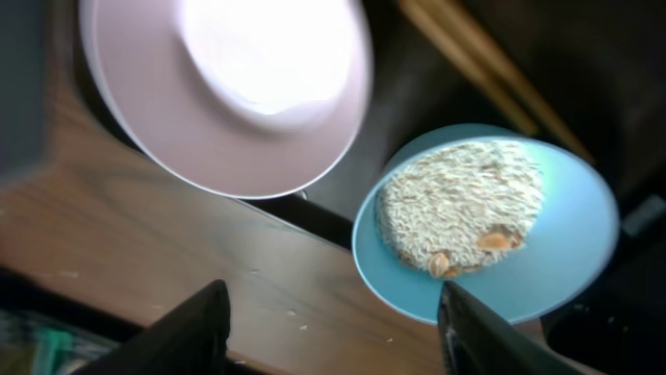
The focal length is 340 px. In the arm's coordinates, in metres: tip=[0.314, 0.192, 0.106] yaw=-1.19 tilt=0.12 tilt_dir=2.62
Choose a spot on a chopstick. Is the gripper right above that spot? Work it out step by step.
Chopstick: at (442, 20)
Spot straight below the gripper: (349, 151)
Gap right in the image ≈ 0.041 m
Gap up in the image ≈ 0.069 m
Image right, in the arm's axes = (cos(yaw), sin(yaw)) = (cos(-1.19), sin(-1.19)) = (0.372, -0.928)
Image up, in the arm's axes = (-sin(yaw), cos(yaw)) = (0.928, 0.372)
Move = gap right × image right + gap up × image up = 0.041 × (0.372, -0.928) + 0.069 × (0.928, 0.372) = (0.079, -0.012) m
Target = tip + move = (0.314, 0.192) + (0.079, -0.012) = (0.393, 0.180) m
Distance to move = √(0.079² + (-0.012)²) = 0.080 m
Lined up (within 0.02 m)? 0.080 ≥ 0.02, so no
